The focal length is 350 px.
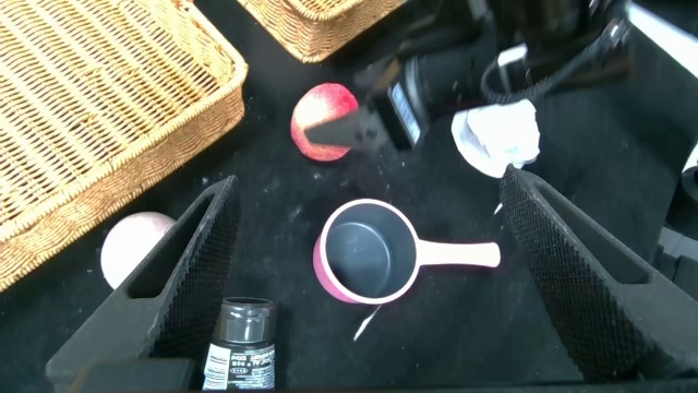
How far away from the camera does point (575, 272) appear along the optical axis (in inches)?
3.38

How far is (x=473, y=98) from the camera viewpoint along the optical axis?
0.751 feet

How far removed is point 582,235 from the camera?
0.091 metres

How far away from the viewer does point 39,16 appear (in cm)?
33.6

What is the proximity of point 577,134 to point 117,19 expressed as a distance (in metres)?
0.575

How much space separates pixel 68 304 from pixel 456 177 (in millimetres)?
385

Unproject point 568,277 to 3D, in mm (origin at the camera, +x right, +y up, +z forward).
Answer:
(57, -21, 88)

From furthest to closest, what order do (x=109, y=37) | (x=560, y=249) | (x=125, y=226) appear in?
1. (x=109, y=37)
2. (x=125, y=226)
3. (x=560, y=249)

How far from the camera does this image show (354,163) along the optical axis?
0.378 m

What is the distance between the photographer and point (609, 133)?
497 millimetres

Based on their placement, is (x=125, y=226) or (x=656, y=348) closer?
(x=656, y=348)

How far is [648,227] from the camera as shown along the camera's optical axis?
45.4cm

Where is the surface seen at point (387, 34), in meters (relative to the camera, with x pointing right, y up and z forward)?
(0.059, 0.208, 0.454)

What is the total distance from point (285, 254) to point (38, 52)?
0.973 feet

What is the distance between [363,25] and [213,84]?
0.653 feet

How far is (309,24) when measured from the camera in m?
0.359

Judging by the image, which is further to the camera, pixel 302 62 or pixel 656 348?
pixel 302 62
